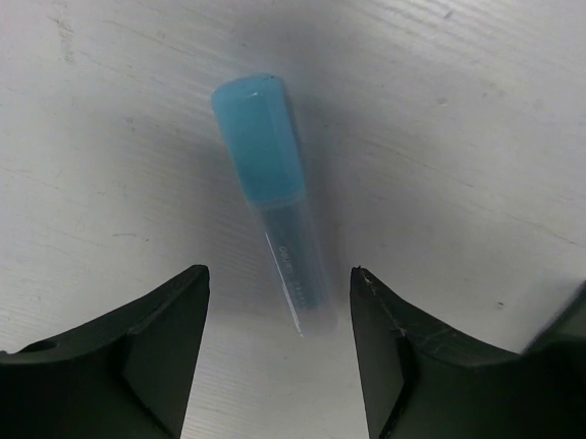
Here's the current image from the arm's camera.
Q: Say the depth of point column 261, row 335. Measure in centimeters. Format: JSON
A: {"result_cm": 20.6}
Q: what is distance of point column 461, row 190 to the camera
Measure in centimeters. Format: JSON
A: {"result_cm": 15.9}
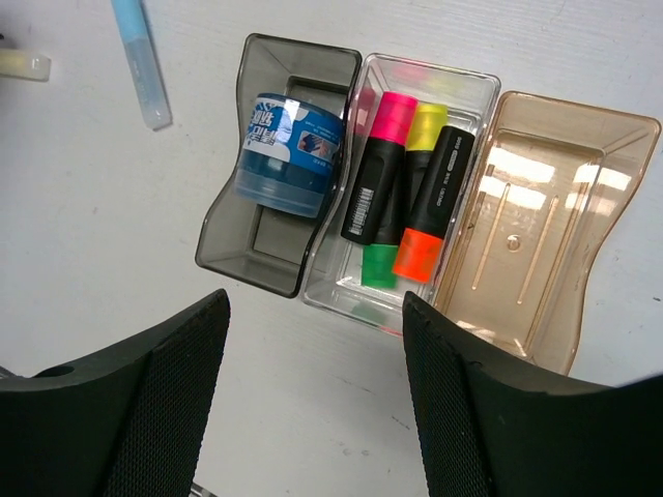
Q: Say the depth of point column 193, row 104. Measure in centimeters. Format: JSON
A: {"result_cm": 34.8}
Q: what is distance of point column 460, row 168 to the camera
Measure in centimeters. Format: JSON
A: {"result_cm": 26.6}
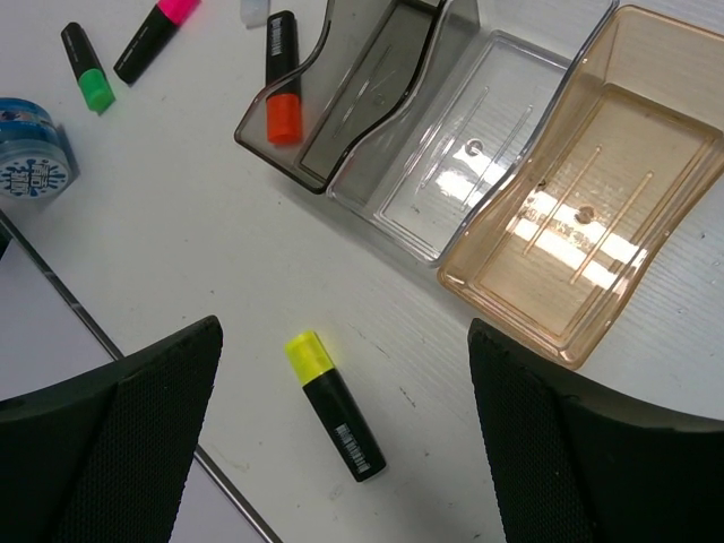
Q: Say the depth of point column 615, row 453. Measure in centimeters. Format: JSON
A: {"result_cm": 6.4}
Q: what is distance of point column 690, row 174 to the camera
Measure in centimeters. Format: JSON
A: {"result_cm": 24.7}
